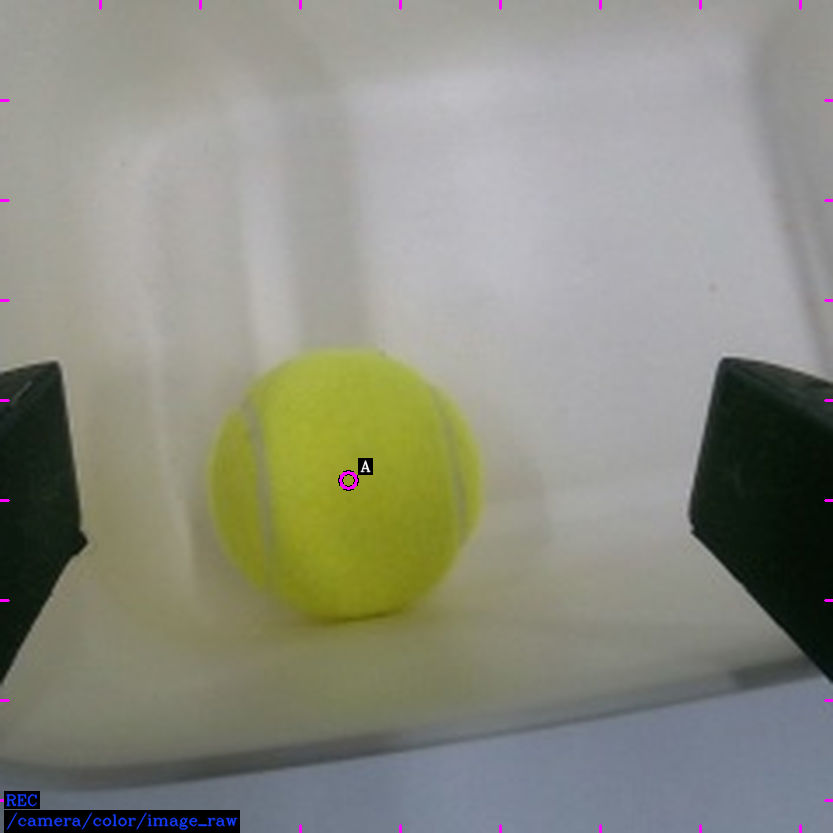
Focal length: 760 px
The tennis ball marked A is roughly 6cm across.
